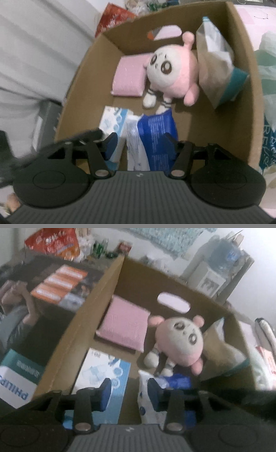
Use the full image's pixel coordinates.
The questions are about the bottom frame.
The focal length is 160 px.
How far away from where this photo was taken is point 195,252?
1.473 m

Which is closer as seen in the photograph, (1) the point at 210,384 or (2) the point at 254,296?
(1) the point at 210,384

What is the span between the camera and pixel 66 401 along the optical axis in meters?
0.084

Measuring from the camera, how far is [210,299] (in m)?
0.309

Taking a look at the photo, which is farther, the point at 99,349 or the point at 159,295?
the point at 159,295

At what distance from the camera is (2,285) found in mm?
315

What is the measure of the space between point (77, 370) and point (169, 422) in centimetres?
16.8

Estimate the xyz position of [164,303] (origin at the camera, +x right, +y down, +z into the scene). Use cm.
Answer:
(6.0, -8.1, 33.6)

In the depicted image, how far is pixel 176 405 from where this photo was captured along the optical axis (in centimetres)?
8.1

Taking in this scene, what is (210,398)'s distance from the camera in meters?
0.086

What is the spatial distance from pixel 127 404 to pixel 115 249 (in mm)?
1739

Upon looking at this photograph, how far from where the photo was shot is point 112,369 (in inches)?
9.06

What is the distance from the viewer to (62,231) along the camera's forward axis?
884 millimetres

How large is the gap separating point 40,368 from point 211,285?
1759 mm

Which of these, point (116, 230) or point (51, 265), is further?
point (116, 230)

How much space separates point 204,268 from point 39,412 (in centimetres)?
179.7

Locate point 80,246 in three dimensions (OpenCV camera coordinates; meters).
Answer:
(-0.529, -0.897, 1.210)
